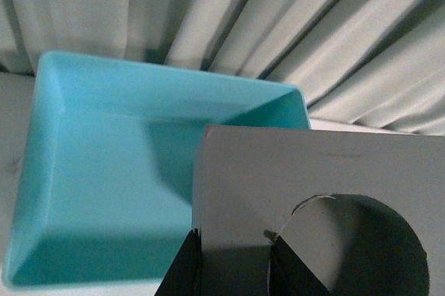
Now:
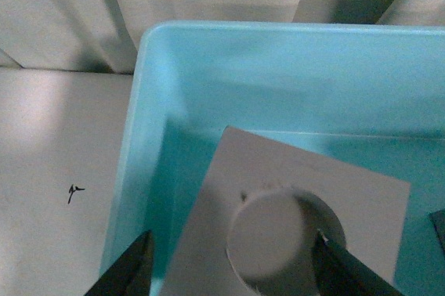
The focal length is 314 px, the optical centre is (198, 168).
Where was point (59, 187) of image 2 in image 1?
out of view
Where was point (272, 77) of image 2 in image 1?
[111, 83]
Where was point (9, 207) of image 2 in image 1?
out of view
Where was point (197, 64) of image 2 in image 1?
[70, 73]
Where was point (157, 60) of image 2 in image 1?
[48, 68]
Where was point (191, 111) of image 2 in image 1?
[66, 100]
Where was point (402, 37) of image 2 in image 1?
[167, 71]
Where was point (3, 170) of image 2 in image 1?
out of view
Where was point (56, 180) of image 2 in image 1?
out of view
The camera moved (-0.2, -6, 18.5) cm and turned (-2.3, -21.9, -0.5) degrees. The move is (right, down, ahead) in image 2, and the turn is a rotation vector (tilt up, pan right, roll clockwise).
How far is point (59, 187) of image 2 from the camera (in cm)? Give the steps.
Match in image 1: out of view, so can't triangulate
Depth: about 24.5 cm
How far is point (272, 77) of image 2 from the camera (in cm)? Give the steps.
Match in image 1: (111, 83)
Lens distortion: small
With the camera's turn undone = (111, 83) rotated by (2.3, 21.9, 0.5) degrees = (234, 72)
Shift in x = 234 - 272 = -38 px
Pixels from centre = 234 - 198 = 36 px
Depth = (focal length * move right - pixels from centre * move ahead) / shift = (314 * (-0.2) - 36 * 18.5) / (-38) = (-62.8 - 666) / (-38) = -728.8 / (-38) = 19.2 cm
